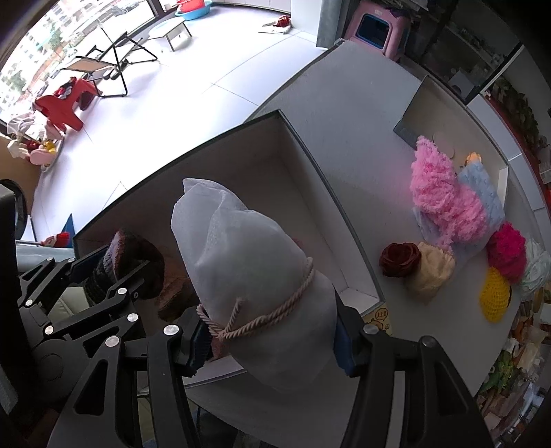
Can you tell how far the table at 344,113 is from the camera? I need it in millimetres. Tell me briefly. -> Looks like 279 mm.
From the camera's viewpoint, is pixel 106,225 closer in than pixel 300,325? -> No.
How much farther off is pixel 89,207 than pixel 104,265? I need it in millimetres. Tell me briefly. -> About 753 mm.
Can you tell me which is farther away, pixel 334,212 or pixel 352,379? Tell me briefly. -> The more distant is pixel 352,379.
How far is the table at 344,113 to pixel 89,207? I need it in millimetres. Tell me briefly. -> It comes to 1317 mm.
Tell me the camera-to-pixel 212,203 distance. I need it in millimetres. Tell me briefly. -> Estimated at 85 mm.
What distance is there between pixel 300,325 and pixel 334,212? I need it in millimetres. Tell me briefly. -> My estimate is 125 mm.
